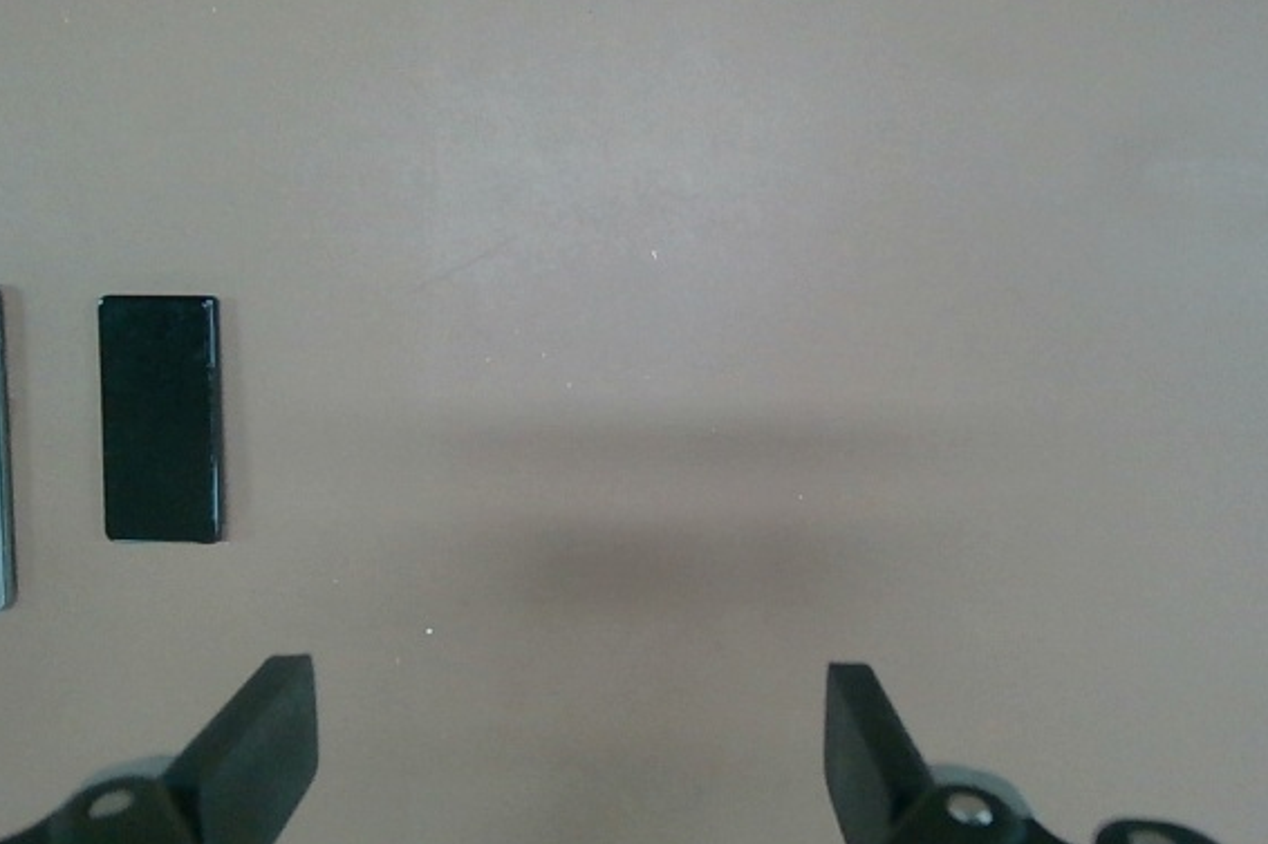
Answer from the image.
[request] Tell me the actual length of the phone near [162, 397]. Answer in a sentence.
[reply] It comes to about 6.2 inches.
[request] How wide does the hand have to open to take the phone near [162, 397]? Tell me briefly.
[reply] 3.0 inches
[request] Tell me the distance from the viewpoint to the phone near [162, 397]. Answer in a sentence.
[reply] The phone near [162, 397] sits about 21.5 inches away.
